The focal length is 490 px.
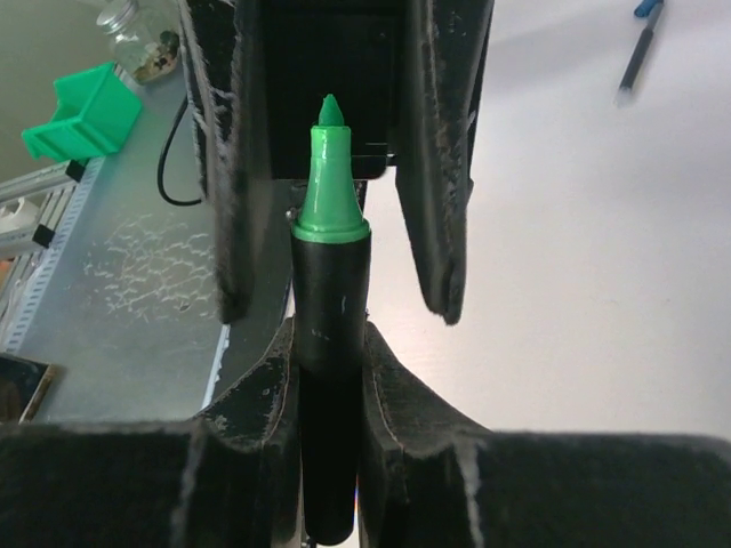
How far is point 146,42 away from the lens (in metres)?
0.762

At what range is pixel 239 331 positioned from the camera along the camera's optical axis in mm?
455

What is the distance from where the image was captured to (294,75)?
144mm

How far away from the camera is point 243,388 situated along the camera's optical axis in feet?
0.296

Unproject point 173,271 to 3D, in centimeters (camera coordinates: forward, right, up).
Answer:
(53.9, -21.6, 0.3)

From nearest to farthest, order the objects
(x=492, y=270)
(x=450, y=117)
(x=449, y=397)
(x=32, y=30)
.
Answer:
(x=450, y=117), (x=449, y=397), (x=492, y=270), (x=32, y=30)

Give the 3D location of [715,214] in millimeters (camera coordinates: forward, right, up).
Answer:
(338, 232, 40)

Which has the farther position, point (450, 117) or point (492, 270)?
point (492, 270)

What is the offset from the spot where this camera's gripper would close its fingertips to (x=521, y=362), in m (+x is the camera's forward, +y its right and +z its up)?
(0.194, 0.116, -0.044)

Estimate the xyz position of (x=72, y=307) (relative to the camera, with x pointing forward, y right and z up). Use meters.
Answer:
(0.588, -0.364, -0.042)

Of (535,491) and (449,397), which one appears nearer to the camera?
(535,491)

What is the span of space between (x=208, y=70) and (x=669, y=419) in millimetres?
311

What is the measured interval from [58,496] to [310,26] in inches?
5.38

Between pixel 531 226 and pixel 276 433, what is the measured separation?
356mm

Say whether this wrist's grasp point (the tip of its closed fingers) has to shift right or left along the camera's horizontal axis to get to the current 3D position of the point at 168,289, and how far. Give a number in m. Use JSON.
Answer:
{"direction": "left", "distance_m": 0.206}

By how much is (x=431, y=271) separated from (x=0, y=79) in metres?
1.696

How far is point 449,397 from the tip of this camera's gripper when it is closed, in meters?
0.225

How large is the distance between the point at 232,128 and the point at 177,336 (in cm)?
43.2

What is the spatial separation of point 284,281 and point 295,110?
1.055ft

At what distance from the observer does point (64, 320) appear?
0.583 meters

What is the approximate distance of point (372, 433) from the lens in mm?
73

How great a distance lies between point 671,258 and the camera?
1.101 feet

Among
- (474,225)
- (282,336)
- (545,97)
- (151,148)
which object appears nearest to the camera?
(282,336)

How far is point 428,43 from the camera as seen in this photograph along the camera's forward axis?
10.6 cm

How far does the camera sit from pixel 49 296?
62.2cm

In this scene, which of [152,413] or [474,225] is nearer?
[474,225]

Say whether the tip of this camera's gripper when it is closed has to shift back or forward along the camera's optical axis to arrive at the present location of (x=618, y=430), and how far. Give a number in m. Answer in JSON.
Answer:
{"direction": "forward", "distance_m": 0.152}
